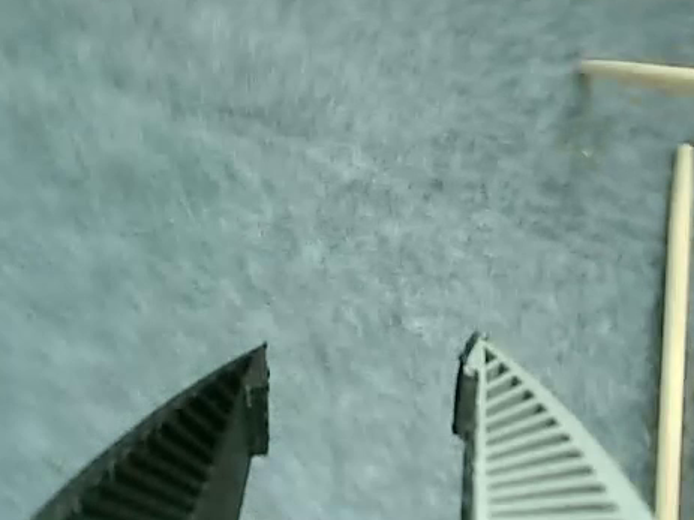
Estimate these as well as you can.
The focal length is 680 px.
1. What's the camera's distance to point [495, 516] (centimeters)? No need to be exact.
9 cm from the camera.
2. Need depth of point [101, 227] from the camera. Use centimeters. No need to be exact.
It's 22 cm away.
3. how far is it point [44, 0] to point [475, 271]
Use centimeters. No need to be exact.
Somewhere around 17 cm.
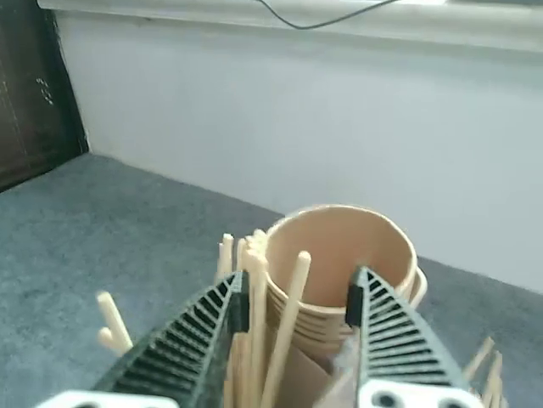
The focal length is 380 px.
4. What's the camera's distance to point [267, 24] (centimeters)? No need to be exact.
41 cm from the camera.
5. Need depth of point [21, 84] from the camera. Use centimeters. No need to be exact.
It's 62 cm away.
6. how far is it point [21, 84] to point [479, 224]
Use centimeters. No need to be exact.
Somewhere around 71 cm.
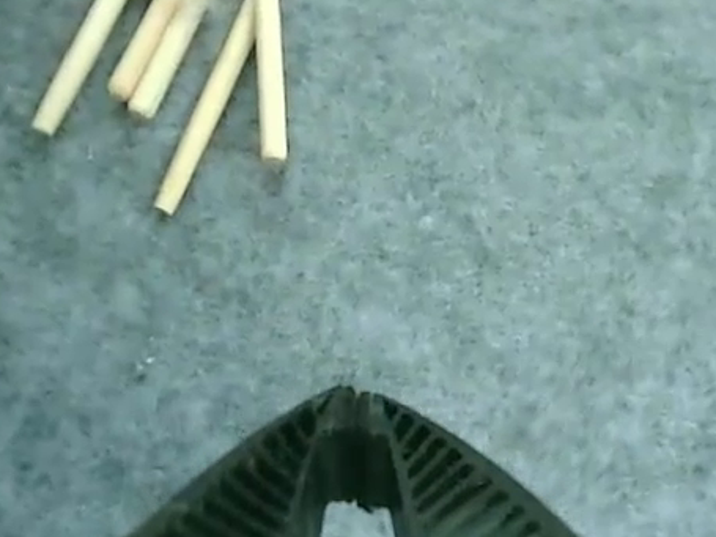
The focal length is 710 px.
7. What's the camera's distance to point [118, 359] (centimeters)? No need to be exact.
15 cm from the camera.
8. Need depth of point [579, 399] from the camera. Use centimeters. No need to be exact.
It's 16 cm away.
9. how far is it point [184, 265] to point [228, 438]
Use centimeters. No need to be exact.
Somewhere around 4 cm.
